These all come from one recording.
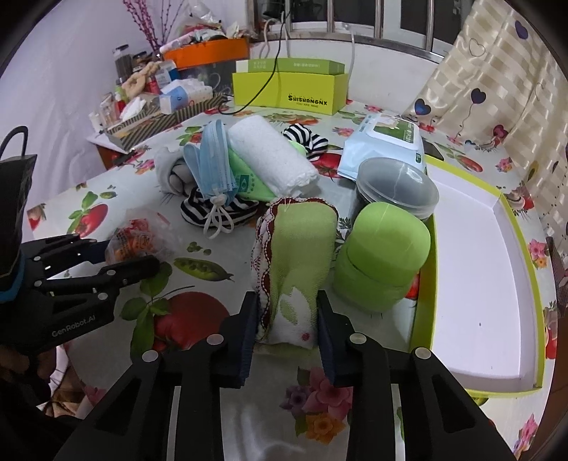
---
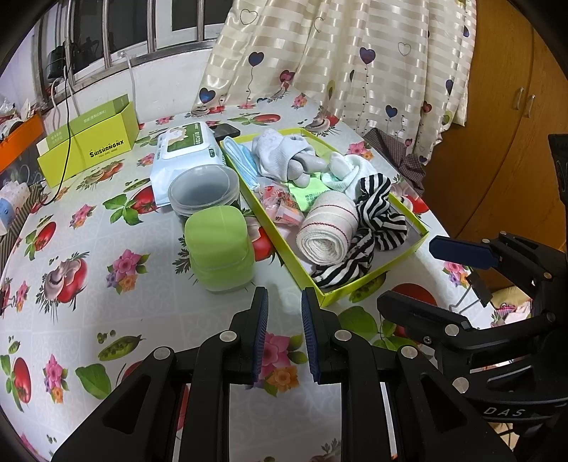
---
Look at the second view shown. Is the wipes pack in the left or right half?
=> Left.
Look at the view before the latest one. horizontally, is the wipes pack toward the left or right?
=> Right.
